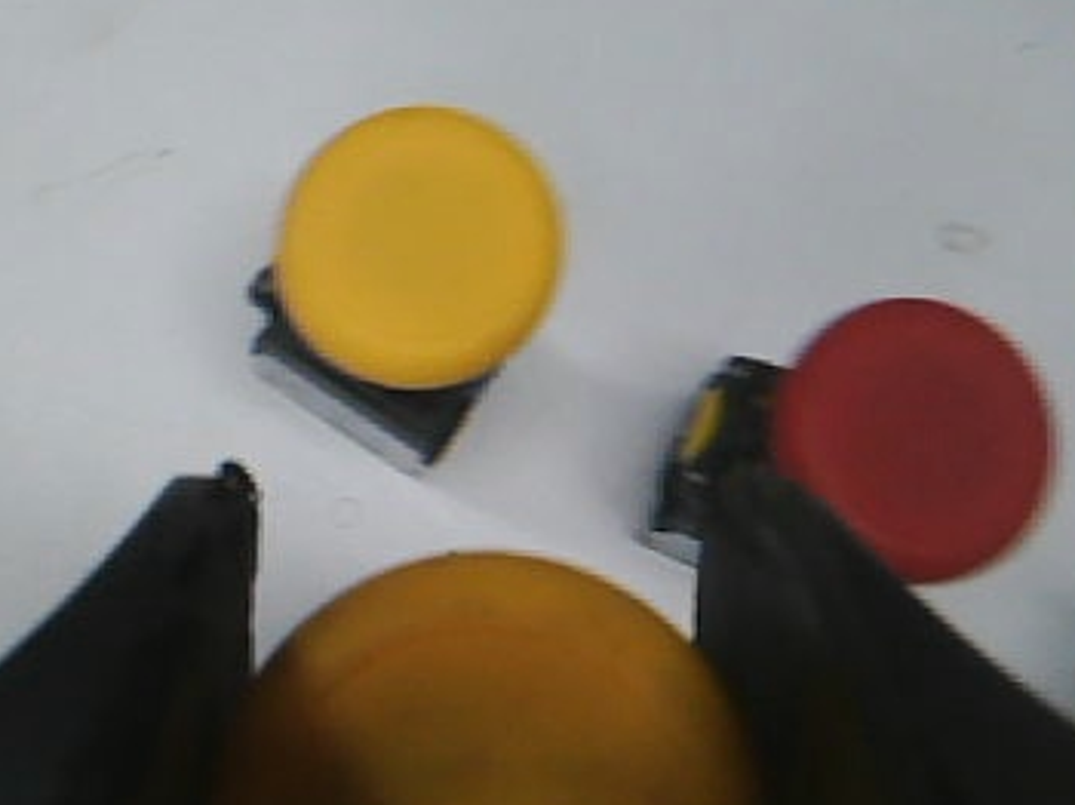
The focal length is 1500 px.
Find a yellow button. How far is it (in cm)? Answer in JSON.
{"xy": [425, 225], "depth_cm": 19.5}
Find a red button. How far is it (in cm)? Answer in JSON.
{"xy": [907, 419], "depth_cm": 19.7}
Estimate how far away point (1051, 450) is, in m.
0.199
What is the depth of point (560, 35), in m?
0.289
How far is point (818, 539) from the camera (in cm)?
11.3
